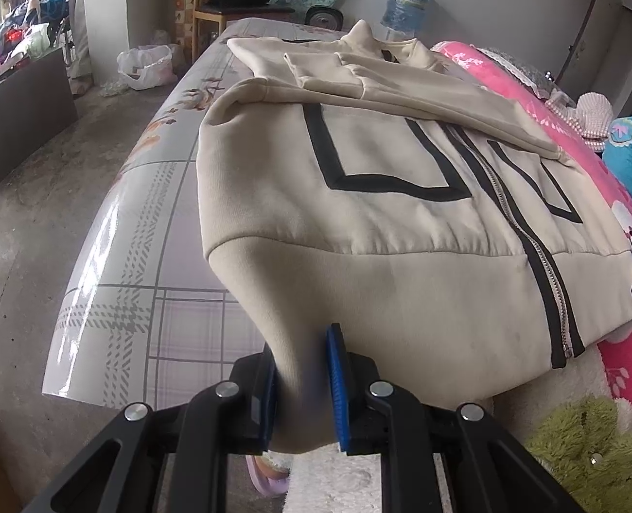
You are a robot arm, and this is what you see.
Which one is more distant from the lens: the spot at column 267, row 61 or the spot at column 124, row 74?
The spot at column 124, row 74.
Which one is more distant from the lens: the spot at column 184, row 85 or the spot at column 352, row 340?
The spot at column 184, row 85.
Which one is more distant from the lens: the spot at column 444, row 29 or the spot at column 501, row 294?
The spot at column 444, row 29.
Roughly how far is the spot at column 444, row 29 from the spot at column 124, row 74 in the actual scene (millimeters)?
Approximately 2017 mm.
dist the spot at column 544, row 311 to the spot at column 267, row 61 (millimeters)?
Approximately 362 mm.
